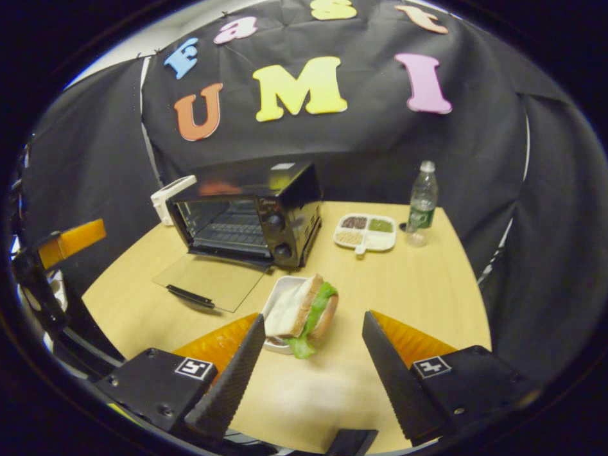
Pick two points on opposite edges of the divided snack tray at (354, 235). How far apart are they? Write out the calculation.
Physical size ≈ 16.8 cm
Edges: (334, 231), (395, 237)
Size in the image = √((395 - 334)² + (237 - 231)²) = 61 px
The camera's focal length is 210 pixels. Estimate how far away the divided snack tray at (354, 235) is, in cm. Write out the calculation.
Distance = focal length · physical size / size in the image = 210 · 16.8 / 61 = 57.8 cm
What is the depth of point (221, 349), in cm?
8.9
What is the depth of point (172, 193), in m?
0.708
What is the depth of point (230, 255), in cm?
48.9
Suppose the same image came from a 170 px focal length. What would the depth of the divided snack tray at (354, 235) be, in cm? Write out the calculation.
Distance = focal length · physical size / size in the image = 170 · 16.8 / 61 = 46.8 cm
